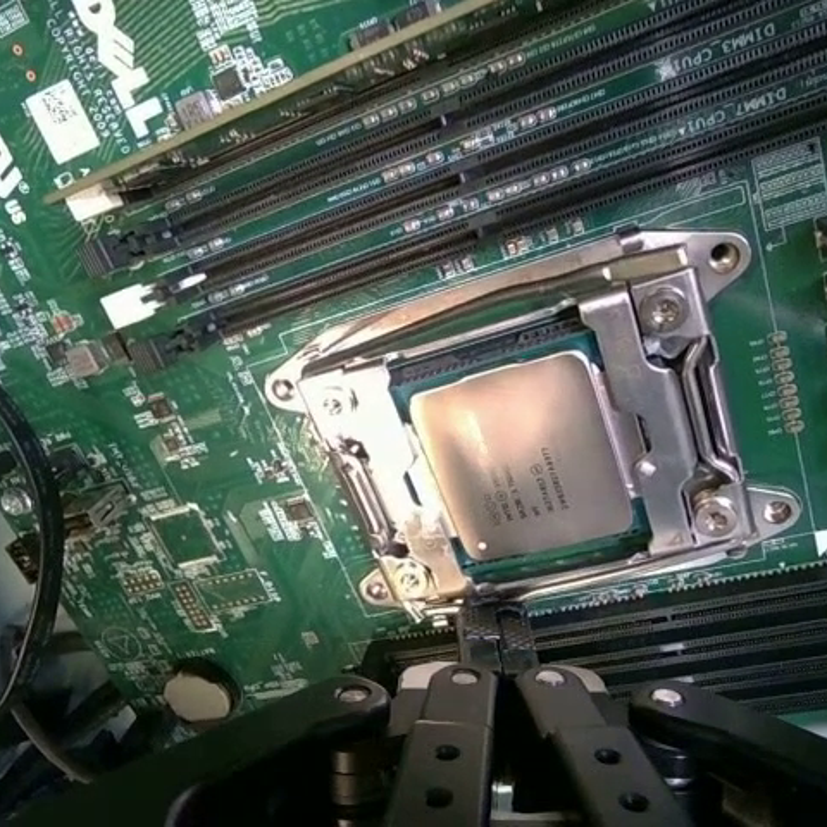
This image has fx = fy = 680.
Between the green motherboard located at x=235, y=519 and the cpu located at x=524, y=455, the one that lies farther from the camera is the green motherboard.
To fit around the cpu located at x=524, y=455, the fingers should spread 37 millimeters.
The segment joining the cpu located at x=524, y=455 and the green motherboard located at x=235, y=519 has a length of 77 millimeters.
